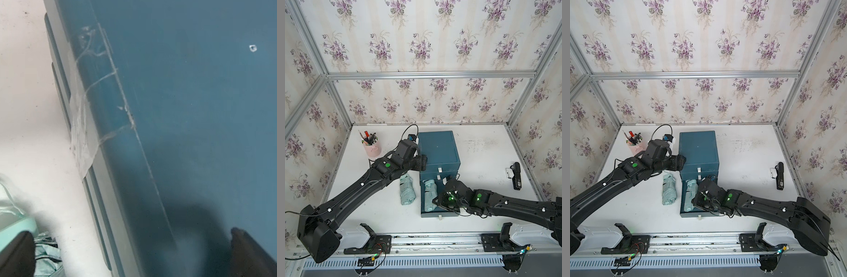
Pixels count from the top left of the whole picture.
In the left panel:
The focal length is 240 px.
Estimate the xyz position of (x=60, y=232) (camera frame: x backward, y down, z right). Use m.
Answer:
(-0.294, 0.099, -0.090)

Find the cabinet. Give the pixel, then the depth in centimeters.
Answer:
(244,41), 13.1 centimeters

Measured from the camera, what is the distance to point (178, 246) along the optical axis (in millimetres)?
96

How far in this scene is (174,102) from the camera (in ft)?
0.364

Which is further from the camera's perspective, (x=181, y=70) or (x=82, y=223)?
(x=82, y=223)

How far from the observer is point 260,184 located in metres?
0.113

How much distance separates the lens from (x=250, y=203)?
0.110 m

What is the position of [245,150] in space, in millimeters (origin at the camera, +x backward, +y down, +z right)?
(-116, 5, 50)

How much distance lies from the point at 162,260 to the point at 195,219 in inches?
0.77

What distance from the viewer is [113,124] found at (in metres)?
0.099

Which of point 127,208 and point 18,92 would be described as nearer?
point 127,208

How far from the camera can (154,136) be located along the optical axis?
0.104 m

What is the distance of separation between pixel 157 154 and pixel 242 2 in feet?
0.344

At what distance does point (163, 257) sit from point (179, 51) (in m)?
0.085

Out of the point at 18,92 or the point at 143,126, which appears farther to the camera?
the point at 18,92

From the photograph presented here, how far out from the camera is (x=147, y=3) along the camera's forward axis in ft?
0.391

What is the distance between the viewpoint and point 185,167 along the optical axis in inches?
4.13

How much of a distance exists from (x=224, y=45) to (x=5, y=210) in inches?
10.95
